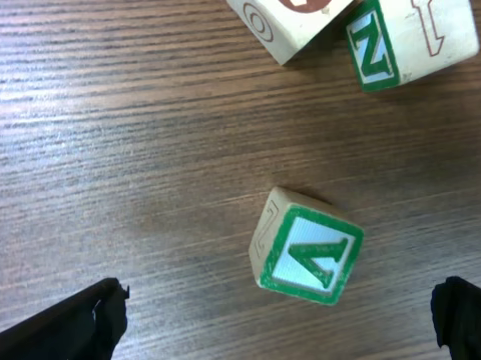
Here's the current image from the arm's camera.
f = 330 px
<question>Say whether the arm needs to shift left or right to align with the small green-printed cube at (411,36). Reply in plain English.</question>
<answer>From the hand's current position, the small green-printed cube at (411,36) is to the right.</answer>
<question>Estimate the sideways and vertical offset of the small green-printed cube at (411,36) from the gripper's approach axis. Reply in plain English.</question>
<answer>Aligning the claw with the small green-printed cube at (411,36) in the gripper's own frame takes 4.1 centimetres right and 6.8 centimetres up.</answer>
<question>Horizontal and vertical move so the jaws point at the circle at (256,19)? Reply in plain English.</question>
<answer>Lining the jaws up with the circle at (256,19) requires a translation of 0.8 centimetres left and 7.3 centimetres up.</answer>
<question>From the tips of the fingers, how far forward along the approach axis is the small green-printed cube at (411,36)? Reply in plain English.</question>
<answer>Projected onto the approach axis, the distance from the fingertips to the small green-printed cube at (411,36) comes to 4.1 centimetres.</answer>
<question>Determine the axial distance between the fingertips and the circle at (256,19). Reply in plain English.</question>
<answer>In the gripper's forward direction, the gap from the tips to the circle at (256,19) measures 4.7 centimetres.</answer>
